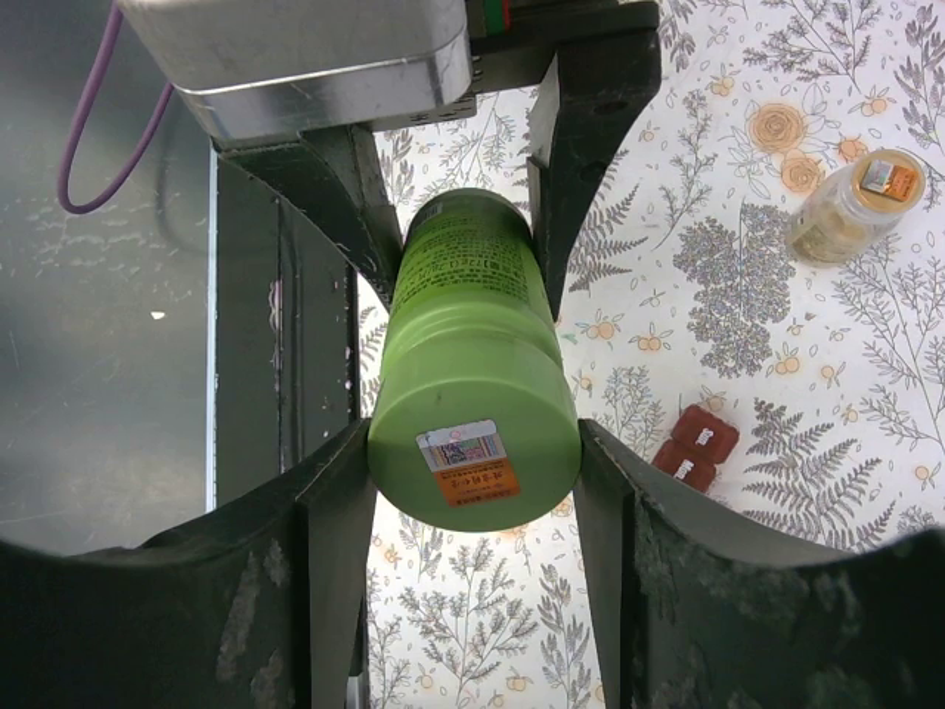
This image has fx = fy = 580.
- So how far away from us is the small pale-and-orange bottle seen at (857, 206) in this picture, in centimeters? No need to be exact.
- It's about 33 centimeters away.
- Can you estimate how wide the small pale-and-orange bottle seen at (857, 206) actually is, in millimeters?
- I'd estimate 46 millimeters.
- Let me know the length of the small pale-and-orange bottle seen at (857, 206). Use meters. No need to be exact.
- around 0.09 meters
